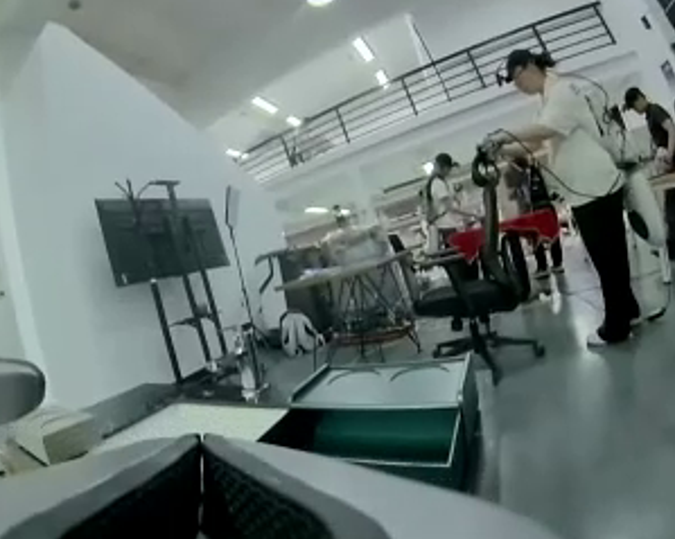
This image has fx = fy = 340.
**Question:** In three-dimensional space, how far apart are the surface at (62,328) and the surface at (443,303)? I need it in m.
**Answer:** 1.897

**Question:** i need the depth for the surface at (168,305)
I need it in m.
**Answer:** 2.485

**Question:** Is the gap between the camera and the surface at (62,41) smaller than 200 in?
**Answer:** yes

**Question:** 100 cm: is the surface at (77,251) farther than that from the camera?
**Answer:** yes

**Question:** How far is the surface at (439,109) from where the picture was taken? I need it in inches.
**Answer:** 222.6

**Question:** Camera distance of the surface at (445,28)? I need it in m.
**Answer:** 5.756

